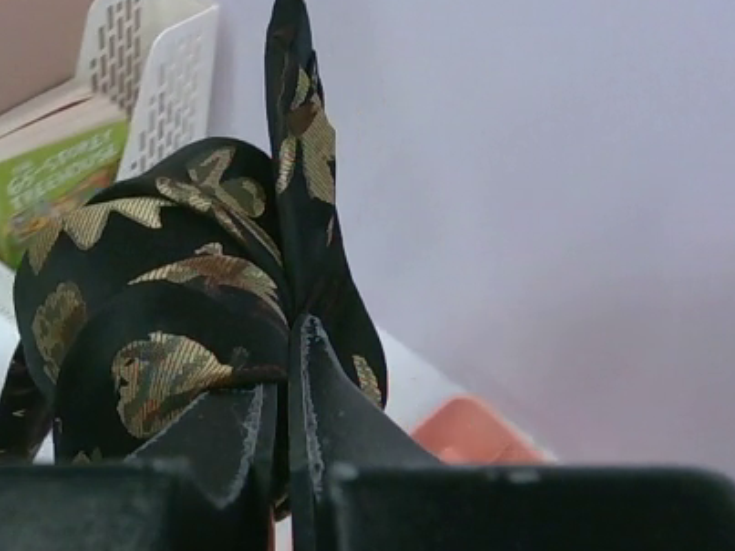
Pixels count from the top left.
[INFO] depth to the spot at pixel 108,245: 0.133 m
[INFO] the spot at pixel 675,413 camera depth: 0.639 m
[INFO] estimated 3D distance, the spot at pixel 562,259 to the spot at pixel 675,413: 0.165 m
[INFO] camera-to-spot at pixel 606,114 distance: 0.519 m
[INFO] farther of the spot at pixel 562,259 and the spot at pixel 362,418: the spot at pixel 562,259
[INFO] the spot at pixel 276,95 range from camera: 0.146 m
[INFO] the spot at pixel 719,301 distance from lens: 0.555 m
